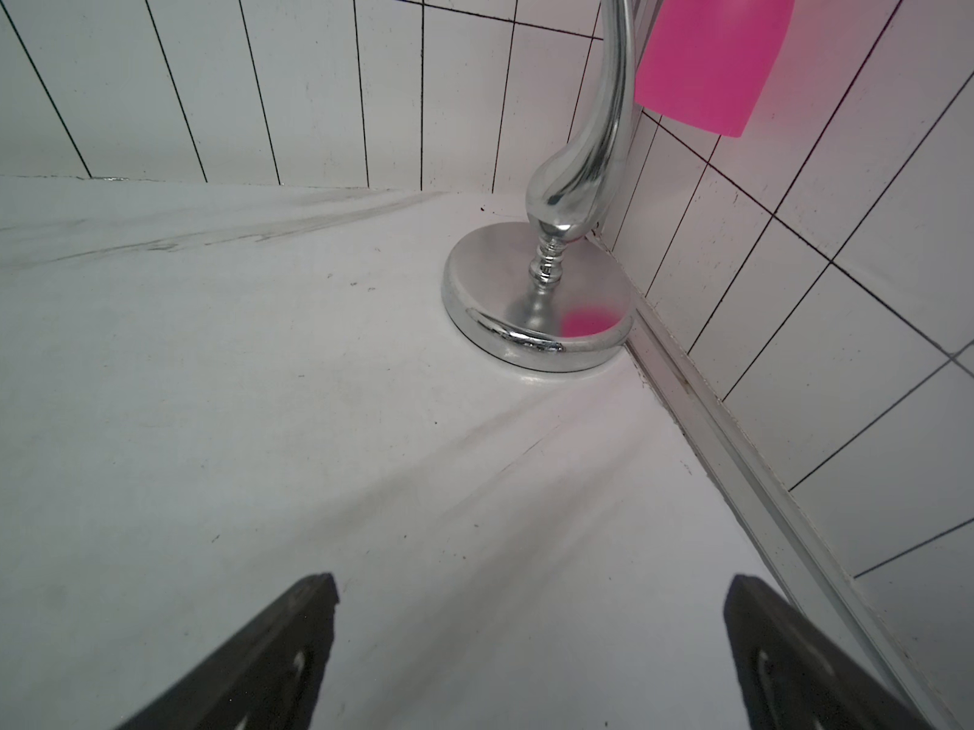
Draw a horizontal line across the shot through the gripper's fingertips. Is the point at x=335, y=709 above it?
No.
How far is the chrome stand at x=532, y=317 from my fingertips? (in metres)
I estimate 0.201 m.
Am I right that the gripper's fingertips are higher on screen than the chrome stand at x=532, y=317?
No.
